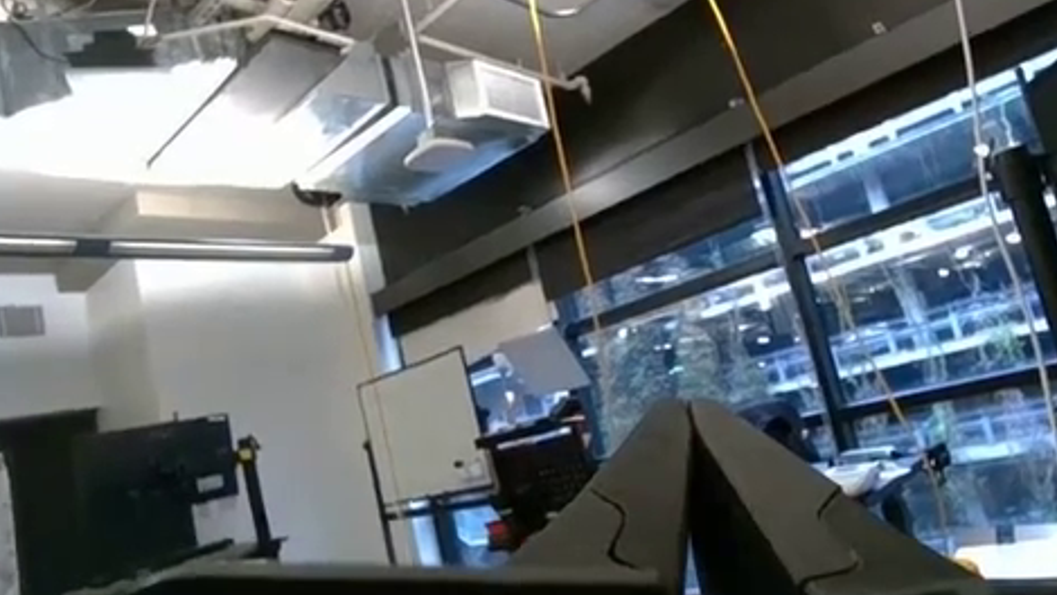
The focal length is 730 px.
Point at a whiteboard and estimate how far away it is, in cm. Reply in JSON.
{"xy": [420, 409], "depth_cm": 441.4}
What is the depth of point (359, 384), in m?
4.76
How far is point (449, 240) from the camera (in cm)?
460.7
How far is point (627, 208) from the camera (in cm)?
395.1
